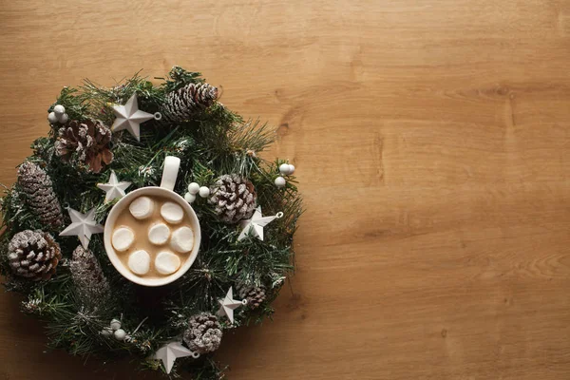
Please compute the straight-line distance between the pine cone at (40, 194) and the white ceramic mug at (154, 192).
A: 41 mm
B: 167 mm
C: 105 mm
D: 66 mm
C
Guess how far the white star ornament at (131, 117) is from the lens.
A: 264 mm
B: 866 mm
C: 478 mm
B
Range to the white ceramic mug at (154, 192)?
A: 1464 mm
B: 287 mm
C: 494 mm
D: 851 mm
D
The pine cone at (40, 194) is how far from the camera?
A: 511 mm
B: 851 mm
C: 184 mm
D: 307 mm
B
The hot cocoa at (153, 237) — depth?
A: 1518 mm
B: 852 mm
B
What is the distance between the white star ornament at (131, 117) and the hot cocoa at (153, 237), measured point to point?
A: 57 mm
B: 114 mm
B
